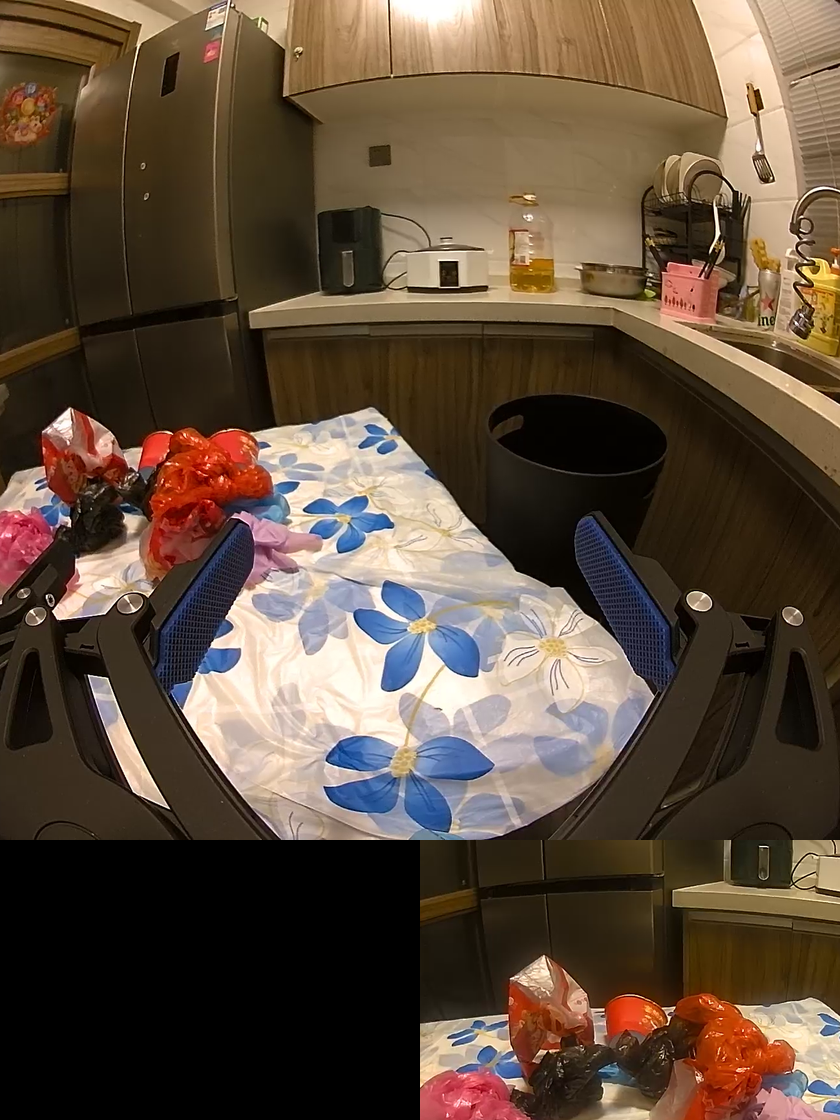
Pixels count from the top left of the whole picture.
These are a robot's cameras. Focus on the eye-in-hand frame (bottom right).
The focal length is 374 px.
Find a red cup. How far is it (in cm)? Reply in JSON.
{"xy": [634, 1015], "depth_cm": 44.9}
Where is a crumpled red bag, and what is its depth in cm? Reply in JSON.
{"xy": [727, 1069], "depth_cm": 26.1}
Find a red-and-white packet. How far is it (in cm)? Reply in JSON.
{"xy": [547, 1009], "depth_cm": 34.5}
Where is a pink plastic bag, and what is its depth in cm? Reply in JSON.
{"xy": [462, 1117], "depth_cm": 23.8}
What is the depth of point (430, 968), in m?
1.107
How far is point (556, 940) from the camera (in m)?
1.069
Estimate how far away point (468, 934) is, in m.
1.234
